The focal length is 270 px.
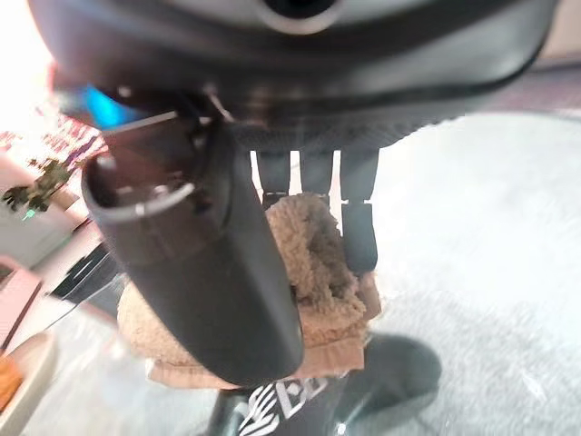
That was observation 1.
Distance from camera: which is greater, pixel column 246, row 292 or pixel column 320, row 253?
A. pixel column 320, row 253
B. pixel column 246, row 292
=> A
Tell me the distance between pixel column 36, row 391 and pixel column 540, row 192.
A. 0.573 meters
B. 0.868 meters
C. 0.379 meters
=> B
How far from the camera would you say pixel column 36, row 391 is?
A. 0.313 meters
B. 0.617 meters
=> A
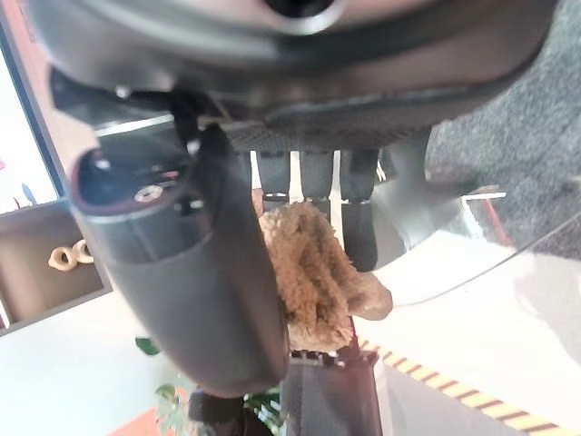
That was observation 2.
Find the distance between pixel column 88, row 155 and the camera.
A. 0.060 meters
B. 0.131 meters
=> A
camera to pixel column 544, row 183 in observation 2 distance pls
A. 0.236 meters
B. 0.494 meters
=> B
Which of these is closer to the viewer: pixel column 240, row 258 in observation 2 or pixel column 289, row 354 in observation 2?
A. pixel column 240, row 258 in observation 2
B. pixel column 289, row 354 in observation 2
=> A
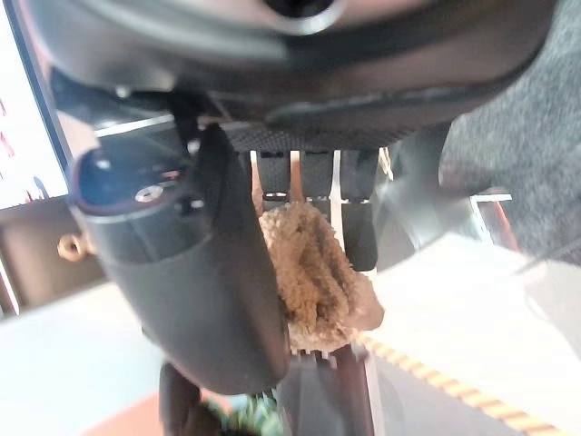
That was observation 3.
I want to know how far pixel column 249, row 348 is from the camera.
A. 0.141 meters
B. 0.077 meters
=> B
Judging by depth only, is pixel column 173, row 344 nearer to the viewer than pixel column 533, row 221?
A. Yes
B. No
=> A
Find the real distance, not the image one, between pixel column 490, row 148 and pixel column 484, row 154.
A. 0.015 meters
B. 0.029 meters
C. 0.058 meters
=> A
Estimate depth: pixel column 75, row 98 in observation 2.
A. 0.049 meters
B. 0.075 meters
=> A
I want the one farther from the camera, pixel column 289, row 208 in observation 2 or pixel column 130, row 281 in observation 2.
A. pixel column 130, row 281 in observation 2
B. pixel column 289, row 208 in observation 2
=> B
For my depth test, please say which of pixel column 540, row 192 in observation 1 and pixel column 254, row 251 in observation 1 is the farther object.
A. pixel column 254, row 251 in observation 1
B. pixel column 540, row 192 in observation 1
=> B
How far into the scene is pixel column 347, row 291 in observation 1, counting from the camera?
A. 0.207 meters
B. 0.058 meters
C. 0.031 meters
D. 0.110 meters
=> D
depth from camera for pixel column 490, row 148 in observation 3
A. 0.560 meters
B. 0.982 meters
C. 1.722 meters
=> A
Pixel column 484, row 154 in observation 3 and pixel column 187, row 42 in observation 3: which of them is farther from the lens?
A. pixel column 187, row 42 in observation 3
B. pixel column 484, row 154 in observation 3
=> B
